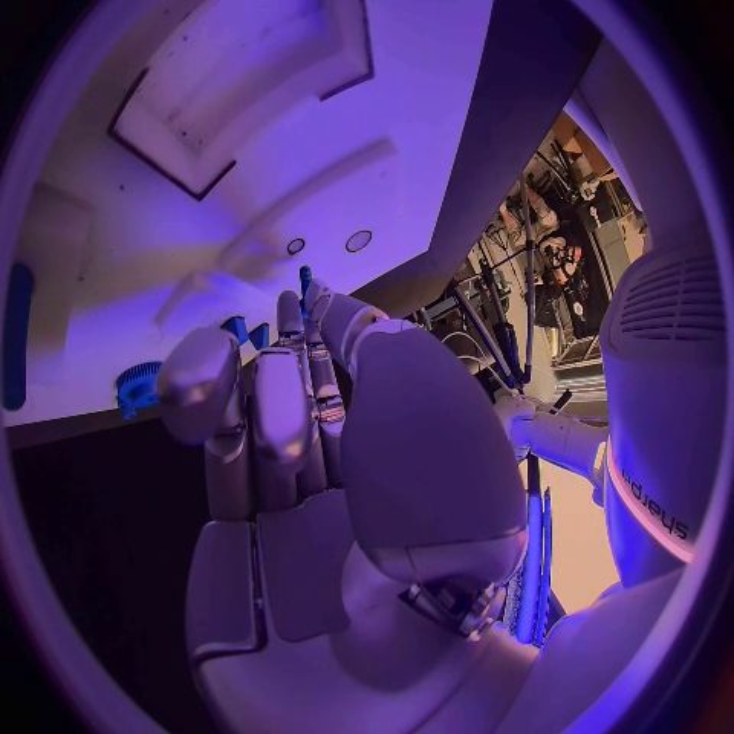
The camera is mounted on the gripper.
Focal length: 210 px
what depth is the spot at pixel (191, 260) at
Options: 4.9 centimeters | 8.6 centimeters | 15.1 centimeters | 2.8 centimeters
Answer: 8.6 centimeters
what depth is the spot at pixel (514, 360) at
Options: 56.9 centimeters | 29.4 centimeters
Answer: 56.9 centimeters
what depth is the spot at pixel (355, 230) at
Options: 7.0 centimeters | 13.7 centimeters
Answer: 13.7 centimeters
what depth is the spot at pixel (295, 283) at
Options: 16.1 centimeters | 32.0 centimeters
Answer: 16.1 centimeters
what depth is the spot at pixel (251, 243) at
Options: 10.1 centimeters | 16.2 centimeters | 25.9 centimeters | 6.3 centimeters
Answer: 10.1 centimeters
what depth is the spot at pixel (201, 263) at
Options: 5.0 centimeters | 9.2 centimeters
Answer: 9.2 centimeters
